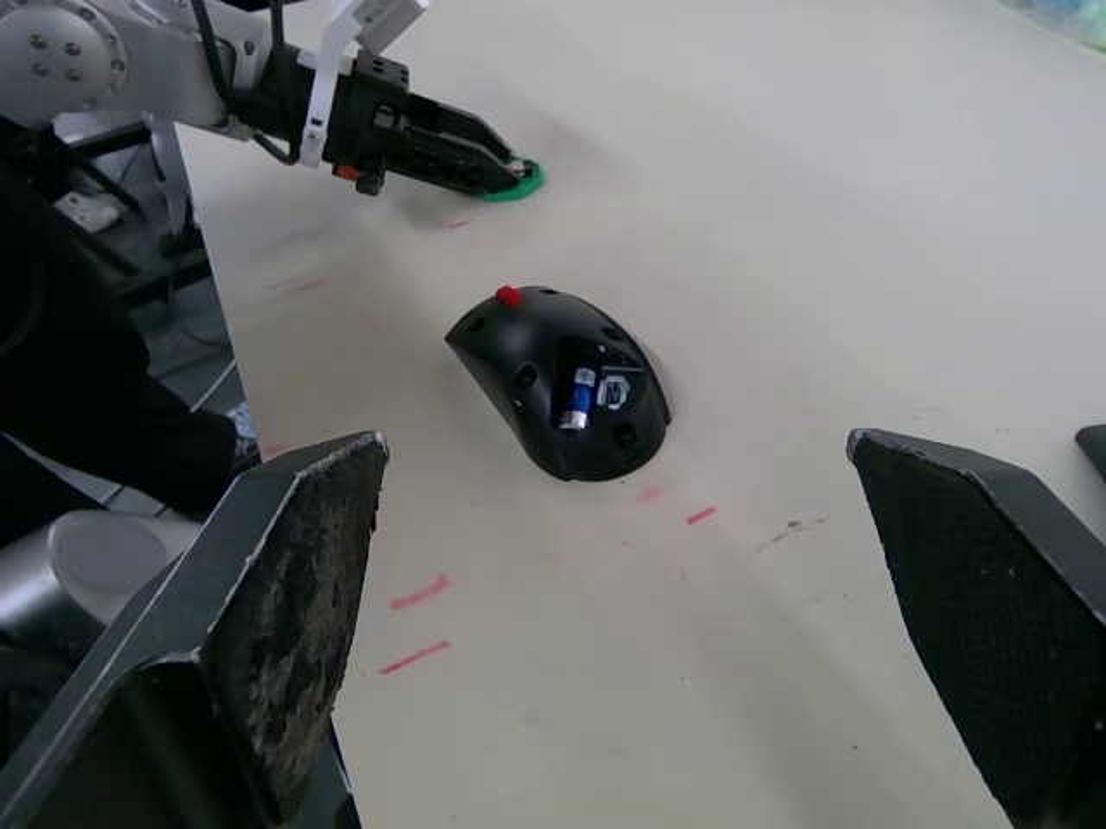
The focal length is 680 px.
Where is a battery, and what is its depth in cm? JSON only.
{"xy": [578, 415], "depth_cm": 24.4}
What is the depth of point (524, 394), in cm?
25.2
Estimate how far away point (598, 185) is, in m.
0.390
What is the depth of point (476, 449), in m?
0.264
